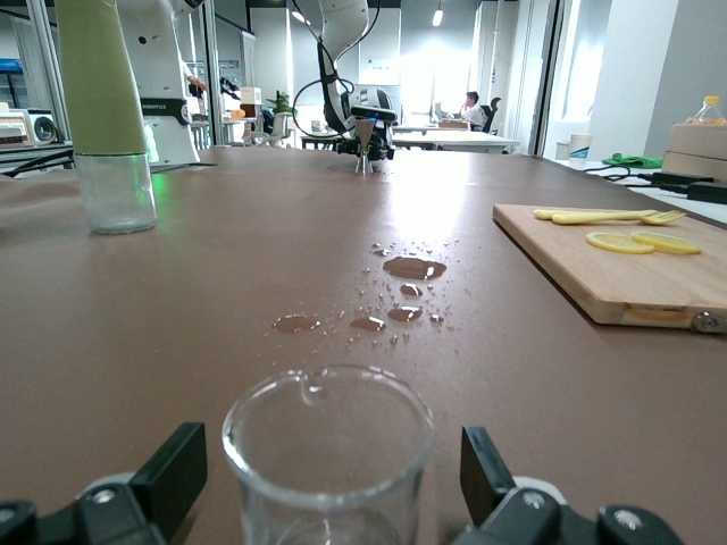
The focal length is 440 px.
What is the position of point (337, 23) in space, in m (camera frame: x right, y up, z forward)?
(-0.060, 0.526, 0.916)

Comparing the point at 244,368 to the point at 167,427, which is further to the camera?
the point at 244,368

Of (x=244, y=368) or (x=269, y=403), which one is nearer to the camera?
(x=269, y=403)

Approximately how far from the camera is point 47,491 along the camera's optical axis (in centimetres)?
15.3

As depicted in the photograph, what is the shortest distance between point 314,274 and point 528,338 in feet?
0.59

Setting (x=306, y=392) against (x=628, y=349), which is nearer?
(x=306, y=392)

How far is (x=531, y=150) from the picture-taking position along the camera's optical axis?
5.036ft

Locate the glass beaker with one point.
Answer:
(328,452)

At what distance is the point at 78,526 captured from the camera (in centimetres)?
9.5

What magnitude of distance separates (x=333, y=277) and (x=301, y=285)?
0.03 metres

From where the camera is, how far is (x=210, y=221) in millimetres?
536

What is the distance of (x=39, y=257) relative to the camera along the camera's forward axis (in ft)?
1.29

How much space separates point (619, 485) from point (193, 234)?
1.463ft

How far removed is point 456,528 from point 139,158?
478mm

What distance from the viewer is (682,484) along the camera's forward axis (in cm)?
16.2

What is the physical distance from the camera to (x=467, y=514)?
0.15m

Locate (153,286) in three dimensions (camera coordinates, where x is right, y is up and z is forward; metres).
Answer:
(-0.163, -0.010, 0.336)

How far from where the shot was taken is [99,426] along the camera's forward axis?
186mm
